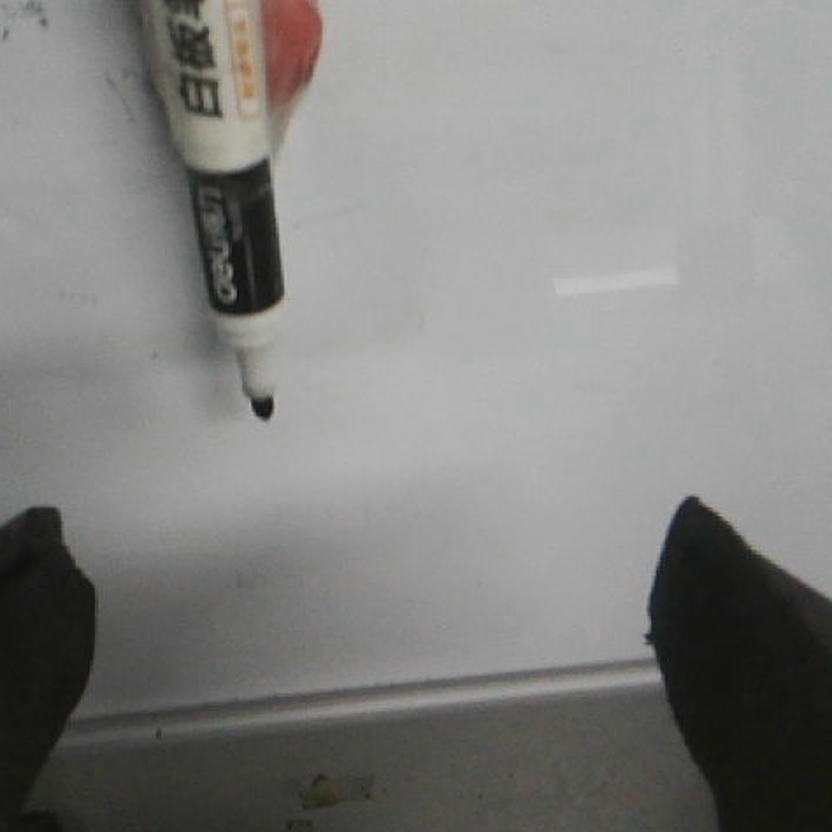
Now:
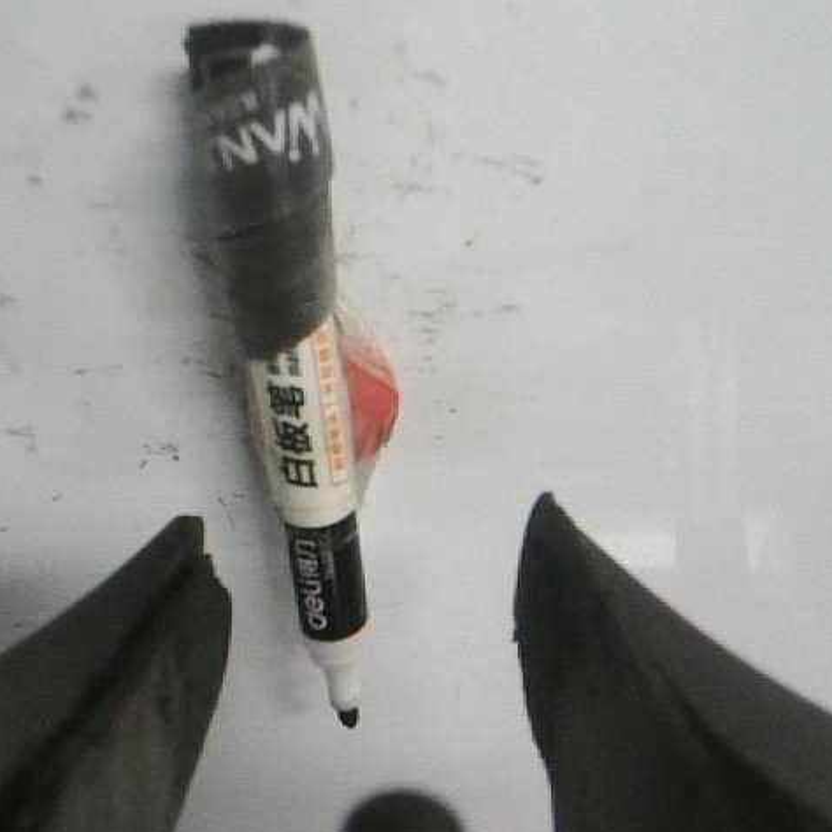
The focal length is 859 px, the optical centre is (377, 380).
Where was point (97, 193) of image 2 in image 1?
out of view
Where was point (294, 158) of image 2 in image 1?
out of view
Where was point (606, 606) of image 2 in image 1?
on the gripper
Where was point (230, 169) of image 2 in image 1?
out of view
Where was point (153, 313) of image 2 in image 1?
out of view
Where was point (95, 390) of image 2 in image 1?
out of view
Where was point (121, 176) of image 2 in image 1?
out of view
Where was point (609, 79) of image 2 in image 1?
out of view
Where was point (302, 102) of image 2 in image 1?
out of view
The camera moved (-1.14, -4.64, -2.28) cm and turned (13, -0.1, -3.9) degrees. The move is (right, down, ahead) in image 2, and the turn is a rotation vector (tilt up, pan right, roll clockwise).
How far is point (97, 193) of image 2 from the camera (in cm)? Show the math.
Same point in image 1: out of view, so can't triangulate
Depth by eye: about 15.6 cm
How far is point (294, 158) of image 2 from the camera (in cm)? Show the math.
Same point in image 1: out of view, so can't triangulate
Depth by eye: about 12.8 cm
